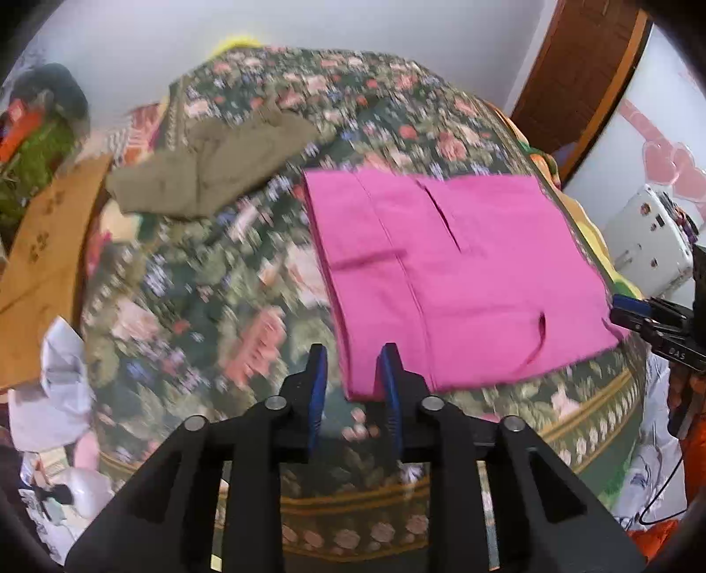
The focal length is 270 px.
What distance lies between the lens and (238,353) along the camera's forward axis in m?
0.176

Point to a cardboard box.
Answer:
[49, 247]

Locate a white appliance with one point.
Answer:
[649,238]

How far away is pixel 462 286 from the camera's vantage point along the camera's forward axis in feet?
0.569

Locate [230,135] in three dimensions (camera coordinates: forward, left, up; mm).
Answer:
(384, 216, 260)

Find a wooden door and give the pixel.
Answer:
[574,79]

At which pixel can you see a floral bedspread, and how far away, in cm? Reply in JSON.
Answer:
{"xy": [212, 309], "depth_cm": 25.2}

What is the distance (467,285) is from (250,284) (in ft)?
0.559

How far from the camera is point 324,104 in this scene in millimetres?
350

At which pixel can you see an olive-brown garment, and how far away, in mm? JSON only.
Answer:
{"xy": [212, 163], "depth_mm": 358}

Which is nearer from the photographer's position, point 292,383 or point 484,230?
point 292,383

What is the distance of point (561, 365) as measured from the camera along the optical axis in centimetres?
14.5

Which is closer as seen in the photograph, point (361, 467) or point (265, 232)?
point (361, 467)

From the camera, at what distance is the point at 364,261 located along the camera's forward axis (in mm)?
179

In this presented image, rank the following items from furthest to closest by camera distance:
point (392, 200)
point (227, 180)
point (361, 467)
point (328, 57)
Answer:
point (328, 57)
point (227, 180)
point (392, 200)
point (361, 467)

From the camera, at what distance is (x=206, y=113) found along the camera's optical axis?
15.67 inches

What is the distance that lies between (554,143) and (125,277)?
2539mm

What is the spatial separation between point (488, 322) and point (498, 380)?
38mm

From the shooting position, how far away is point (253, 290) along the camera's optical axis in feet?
0.708

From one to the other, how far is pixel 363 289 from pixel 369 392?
63mm

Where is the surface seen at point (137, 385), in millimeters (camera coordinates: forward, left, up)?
(165, 186, -87)

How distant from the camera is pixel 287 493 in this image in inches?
4.09
